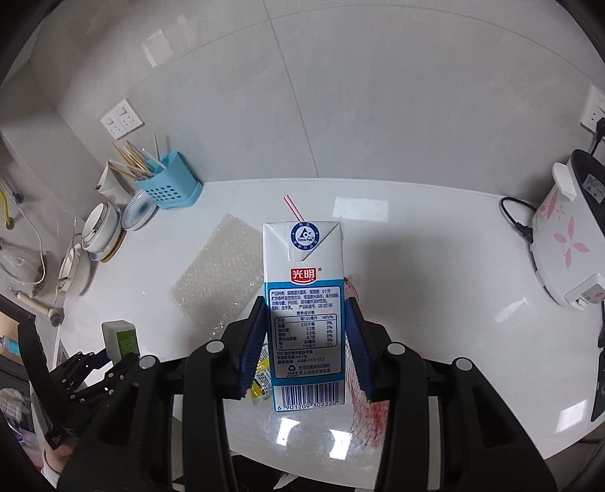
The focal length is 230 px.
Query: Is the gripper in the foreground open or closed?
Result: It is partly open, with its two fingers apart on either side of a carton.
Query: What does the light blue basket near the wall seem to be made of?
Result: The light blue basket seems to be made of plastic.
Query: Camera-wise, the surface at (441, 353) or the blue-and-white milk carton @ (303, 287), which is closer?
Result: The blue-and-white milk carton @ (303, 287)
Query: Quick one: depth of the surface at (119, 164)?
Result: About 550 mm
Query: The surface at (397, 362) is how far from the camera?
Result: About 67 mm
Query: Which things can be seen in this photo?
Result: In view are a drink carton with a straw, a sheet of bubble wrap, a blue basket of utensils, stacked dishes, a red net, a white appliance with pink flowers, wall sockets and black gripper parts.
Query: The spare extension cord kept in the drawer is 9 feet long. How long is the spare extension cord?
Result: The spare extension cord is 9 feet long.
